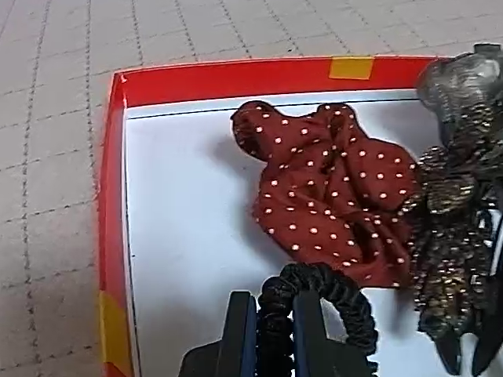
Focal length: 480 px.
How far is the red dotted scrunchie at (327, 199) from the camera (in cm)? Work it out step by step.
Real size ≈ 5.9 cm
Edge pixels: (255, 194), (410, 196)
Apparent size = sqrt((410 - 255)^2 + (196 - 194)^2) = 155 px
Distance from the camera = focal length * real size / apparent size = 480 * 5.9 / 155 = 18.3 cm
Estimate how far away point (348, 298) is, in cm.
13.6
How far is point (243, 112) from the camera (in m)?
0.194
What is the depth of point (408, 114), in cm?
26.7
